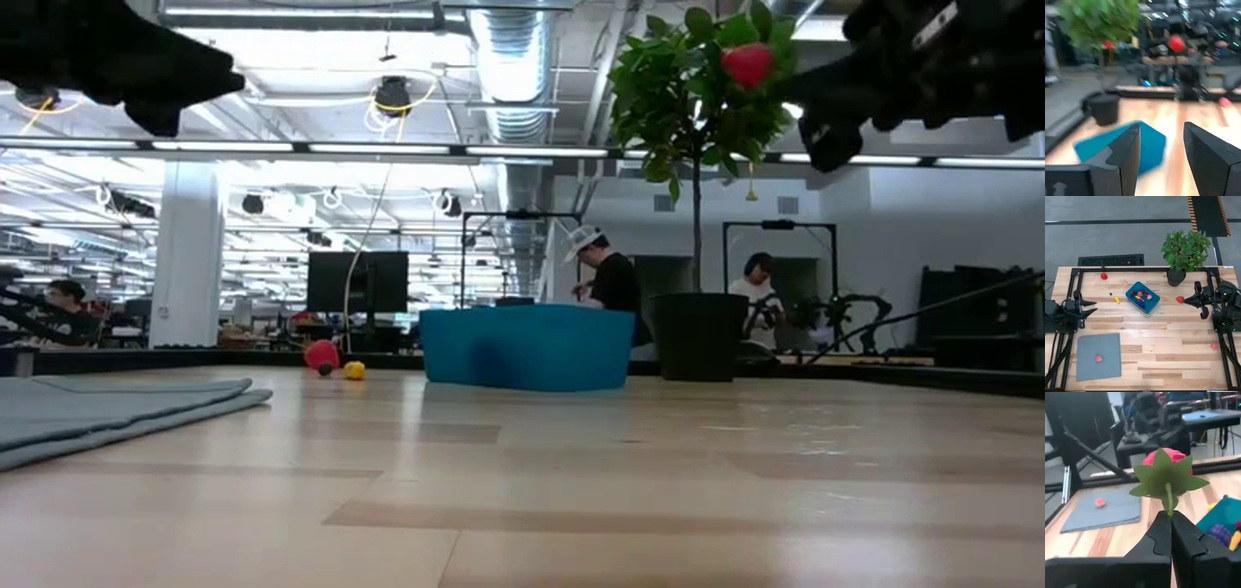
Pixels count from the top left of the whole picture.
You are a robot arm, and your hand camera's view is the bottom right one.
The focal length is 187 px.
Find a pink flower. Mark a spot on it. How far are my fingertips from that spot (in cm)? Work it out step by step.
Where the fingertips would meet: at (1168, 517), depth ≈ 10.9 cm
Pink flower: at (1164, 458), depth ≈ 10.3 cm
Forward = object depth - fingertip depth = 10.3 - 10.9 = -0.6 cm
Right of the fingertips ≈ -0.3 cm
Down from the fingertips ≈ -3.3 cm
Straight-line distance = sqrt(forward^2 + right^2 + down^2) = sqrt((-0.6)^2 + (-0.3)^2 + (-3.3)^2) = 3.4 cm
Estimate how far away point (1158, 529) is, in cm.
7.9
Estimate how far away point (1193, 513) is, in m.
0.517
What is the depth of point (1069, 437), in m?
0.704
